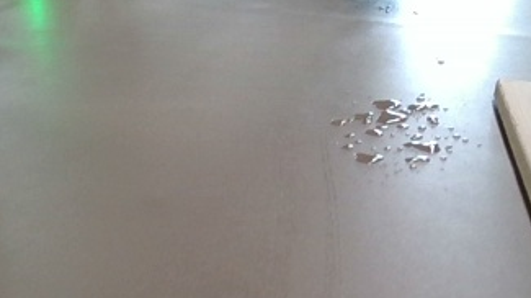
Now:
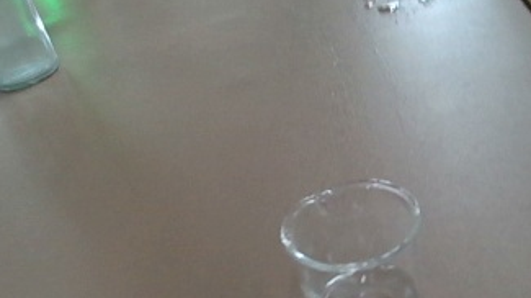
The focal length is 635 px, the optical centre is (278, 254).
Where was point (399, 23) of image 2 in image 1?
[373, 184]
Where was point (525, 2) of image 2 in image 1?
[528, 207]
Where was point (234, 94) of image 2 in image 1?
[137, 216]
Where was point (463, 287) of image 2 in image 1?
out of view
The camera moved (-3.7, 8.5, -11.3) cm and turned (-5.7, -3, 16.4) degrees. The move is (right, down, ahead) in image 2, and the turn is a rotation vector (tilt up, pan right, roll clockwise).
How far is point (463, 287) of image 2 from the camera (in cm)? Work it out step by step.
Same point in image 1: out of view, so can't triangulate
Estimated depth ≈ 26.6 cm
